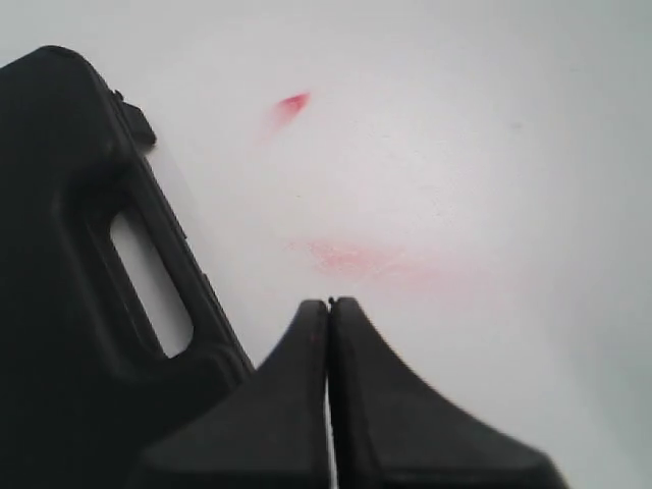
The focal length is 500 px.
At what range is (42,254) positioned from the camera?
0.239 meters

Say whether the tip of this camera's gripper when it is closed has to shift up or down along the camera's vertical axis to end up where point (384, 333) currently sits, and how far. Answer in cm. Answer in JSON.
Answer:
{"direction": "down", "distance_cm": 3.0}

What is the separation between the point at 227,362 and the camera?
225mm

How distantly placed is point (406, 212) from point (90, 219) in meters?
0.171

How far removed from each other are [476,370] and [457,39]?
0.664ft

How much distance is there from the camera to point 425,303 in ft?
0.916

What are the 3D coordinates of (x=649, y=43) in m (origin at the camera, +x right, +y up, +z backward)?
(0.202, 0.111, -0.314)

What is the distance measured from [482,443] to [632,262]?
26.7 cm

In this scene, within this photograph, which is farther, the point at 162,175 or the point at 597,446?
the point at 162,175

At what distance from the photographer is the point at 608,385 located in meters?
0.264

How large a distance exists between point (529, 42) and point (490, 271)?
5.88 inches

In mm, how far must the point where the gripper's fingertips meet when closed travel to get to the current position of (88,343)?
153

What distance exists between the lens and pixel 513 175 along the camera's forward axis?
29.6 cm

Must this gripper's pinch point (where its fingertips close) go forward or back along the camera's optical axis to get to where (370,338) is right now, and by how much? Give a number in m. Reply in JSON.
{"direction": "back", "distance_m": 0.024}

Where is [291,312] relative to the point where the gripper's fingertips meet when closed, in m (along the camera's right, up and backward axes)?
(-0.020, -0.019, -0.162)

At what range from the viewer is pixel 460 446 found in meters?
0.059

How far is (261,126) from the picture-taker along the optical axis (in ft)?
1.025

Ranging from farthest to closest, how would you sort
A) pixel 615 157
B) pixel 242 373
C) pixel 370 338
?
pixel 615 157 → pixel 242 373 → pixel 370 338

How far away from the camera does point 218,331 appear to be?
0.775ft

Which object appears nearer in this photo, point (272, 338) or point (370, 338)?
point (370, 338)

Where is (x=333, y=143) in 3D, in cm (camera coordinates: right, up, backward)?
(0.6, 4.8, -30.7)

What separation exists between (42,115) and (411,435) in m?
0.262

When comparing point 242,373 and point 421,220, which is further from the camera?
point 421,220

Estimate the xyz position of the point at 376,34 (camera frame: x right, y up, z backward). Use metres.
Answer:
(0.034, 0.121, -0.326)

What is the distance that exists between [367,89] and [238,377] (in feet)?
0.622

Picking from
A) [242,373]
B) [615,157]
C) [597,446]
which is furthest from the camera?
[615,157]

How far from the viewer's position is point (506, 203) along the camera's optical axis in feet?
0.958
